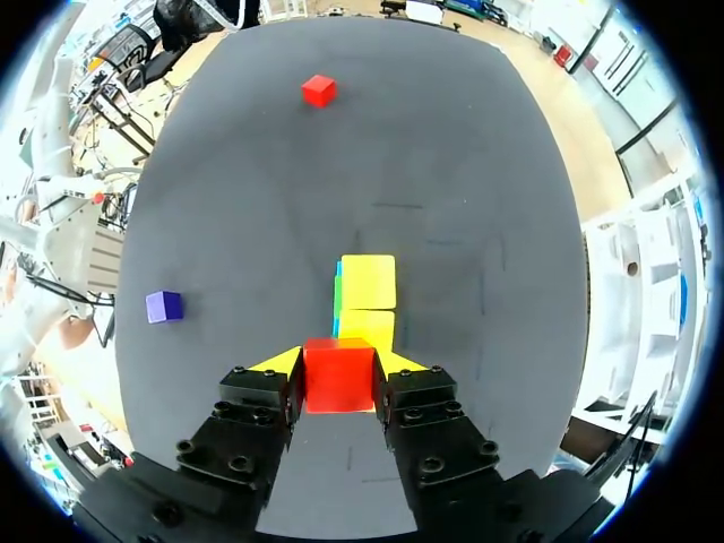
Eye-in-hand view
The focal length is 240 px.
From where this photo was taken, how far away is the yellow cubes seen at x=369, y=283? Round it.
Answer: 0.13 m
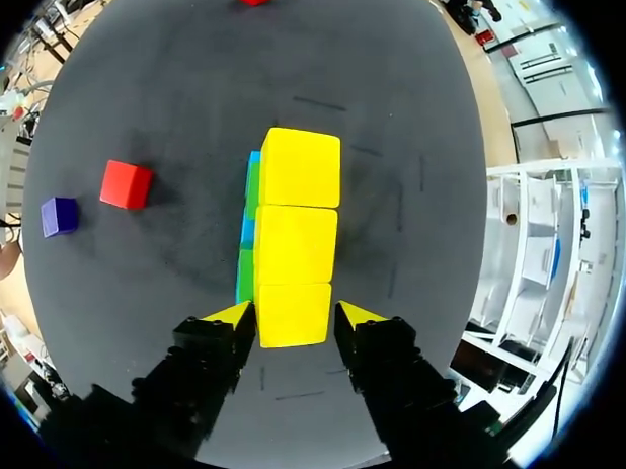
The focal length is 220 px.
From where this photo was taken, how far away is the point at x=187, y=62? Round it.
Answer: 0.12 m
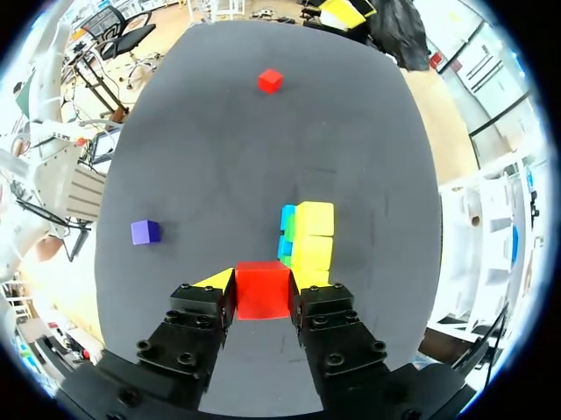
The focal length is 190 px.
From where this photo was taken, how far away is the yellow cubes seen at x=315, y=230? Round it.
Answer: 0.16 m
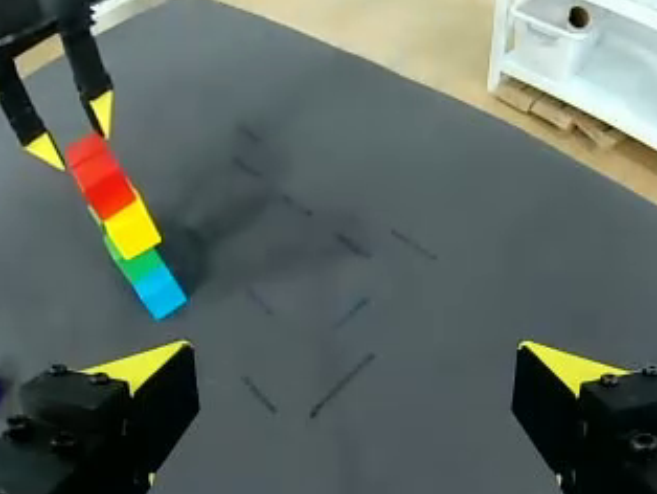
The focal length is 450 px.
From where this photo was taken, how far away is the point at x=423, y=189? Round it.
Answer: 0.37 m
